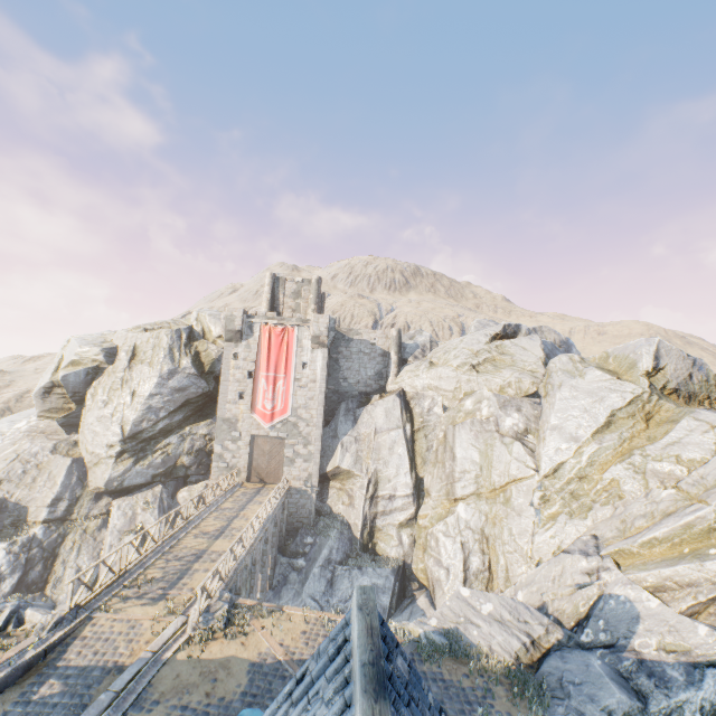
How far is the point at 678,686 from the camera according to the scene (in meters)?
9.11

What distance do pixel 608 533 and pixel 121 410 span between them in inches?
1363

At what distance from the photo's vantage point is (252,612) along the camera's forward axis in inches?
504

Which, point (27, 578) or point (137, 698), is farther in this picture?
point (27, 578)

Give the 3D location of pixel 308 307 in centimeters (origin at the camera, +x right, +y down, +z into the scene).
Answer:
(-514, -526, 3697)

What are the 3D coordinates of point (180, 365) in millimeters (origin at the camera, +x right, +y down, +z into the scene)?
(-15649, 642, 31594)

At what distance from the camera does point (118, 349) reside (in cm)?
3516

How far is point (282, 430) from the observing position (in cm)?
3062

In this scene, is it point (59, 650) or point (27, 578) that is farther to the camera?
point (27, 578)

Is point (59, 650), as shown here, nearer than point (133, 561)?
Yes

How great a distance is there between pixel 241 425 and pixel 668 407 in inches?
1148

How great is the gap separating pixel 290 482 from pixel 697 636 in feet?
83.5

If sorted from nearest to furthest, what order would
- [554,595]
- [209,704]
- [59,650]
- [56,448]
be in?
[209,704], [59,650], [554,595], [56,448]

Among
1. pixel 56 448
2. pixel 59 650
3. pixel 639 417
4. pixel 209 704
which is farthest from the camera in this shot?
pixel 56 448

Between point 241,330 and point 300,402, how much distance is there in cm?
802

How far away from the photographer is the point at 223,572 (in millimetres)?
14414

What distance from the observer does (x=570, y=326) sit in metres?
79.4

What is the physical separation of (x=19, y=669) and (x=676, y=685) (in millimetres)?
17483

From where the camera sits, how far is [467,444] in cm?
2481

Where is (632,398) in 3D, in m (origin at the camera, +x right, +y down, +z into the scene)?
(15.24, 2.27, 19.86)

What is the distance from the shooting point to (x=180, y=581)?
14469mm

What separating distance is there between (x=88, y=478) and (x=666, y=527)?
38331mm

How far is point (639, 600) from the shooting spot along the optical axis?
11.8m
